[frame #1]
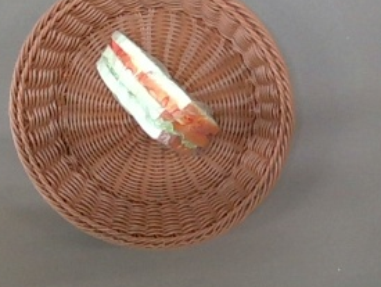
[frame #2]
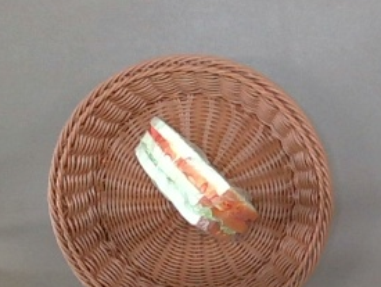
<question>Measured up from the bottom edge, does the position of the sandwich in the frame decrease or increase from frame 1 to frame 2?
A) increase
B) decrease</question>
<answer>B) decrease</answer>
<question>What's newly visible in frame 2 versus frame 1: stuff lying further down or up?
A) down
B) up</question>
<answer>B) up</answer>
